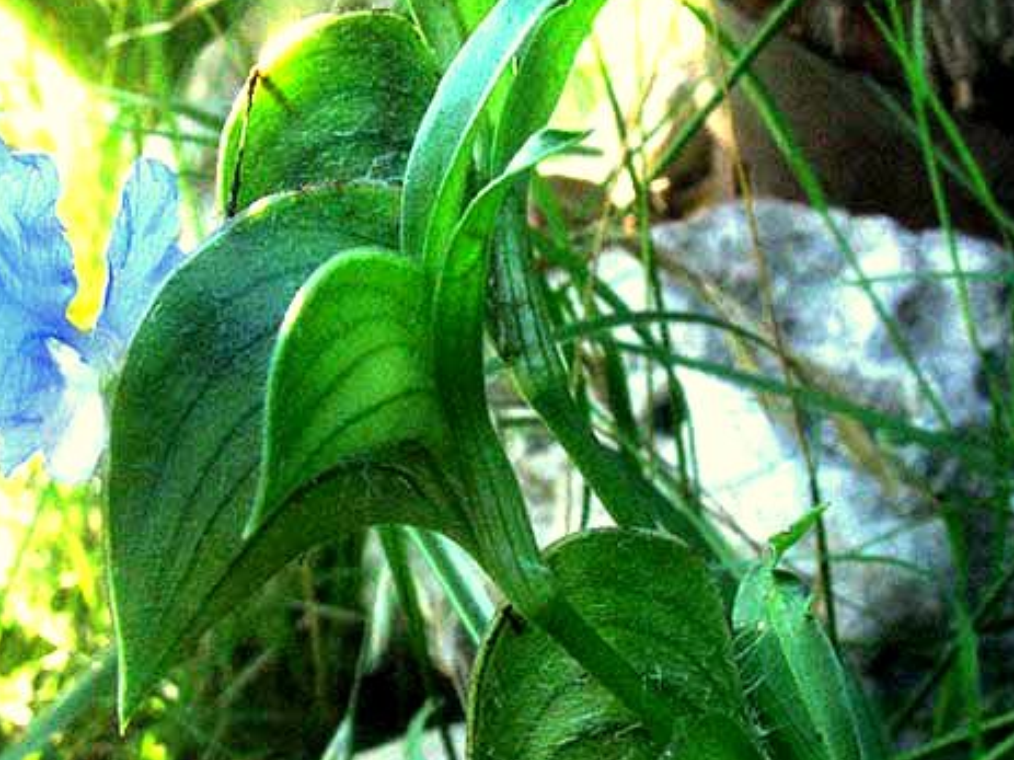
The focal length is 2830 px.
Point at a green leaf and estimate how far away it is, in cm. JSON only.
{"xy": [211, 417], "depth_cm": 23.0}
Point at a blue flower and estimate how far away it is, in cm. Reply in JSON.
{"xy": [25, 307], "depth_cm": 24.8}
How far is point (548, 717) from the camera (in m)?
0.264
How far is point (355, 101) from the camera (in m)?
0.260
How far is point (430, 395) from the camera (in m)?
0.241
